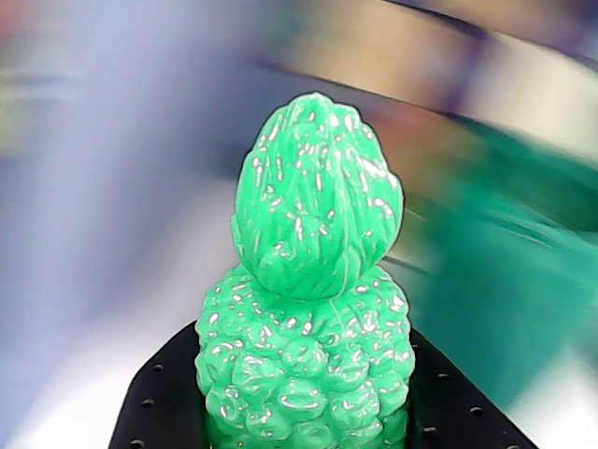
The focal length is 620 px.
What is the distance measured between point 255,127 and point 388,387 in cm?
22.2

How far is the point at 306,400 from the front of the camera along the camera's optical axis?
0.096m

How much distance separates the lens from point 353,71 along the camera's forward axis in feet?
1.000

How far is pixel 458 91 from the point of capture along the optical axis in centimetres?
30.7

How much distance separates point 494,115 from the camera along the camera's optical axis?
1.016 ft

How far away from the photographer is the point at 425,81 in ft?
1.004

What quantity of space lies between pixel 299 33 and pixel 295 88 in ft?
0.089

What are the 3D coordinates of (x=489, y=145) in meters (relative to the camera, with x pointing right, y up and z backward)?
(0.088, 0.040, -0.316)

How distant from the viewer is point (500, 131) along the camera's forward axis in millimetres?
313

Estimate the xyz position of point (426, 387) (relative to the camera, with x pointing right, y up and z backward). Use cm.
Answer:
(1.8, -2.9, -10.4)

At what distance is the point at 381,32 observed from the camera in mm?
295

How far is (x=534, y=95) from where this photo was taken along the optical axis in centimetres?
30.4

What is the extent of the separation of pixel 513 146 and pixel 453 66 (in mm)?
52

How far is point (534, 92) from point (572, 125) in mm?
27

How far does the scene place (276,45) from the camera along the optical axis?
0.293 meters

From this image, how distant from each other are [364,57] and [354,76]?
1.1 centimetres

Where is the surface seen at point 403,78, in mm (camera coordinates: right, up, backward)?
(42, 72, -306)

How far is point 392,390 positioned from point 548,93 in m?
0.244
